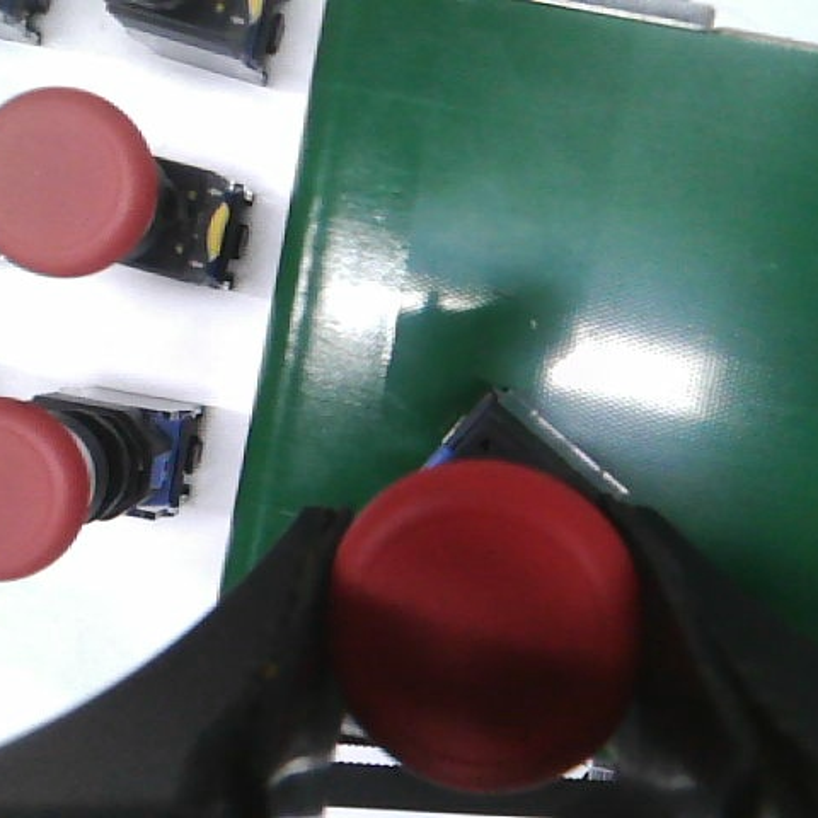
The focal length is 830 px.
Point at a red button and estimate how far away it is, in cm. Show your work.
Position in the image: (488, 605)
Opposite edges: (331, 625), (638, 625)
Apparent span = 638 - 331 = 307 px
Physical span ≈ 3.7 cm
Depth = focal length × physical span / apparent span = 830 × 3.7 / 307 = 10.0 cm
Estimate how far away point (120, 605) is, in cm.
24.7
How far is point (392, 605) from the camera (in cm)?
10.0
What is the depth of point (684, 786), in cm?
8.8
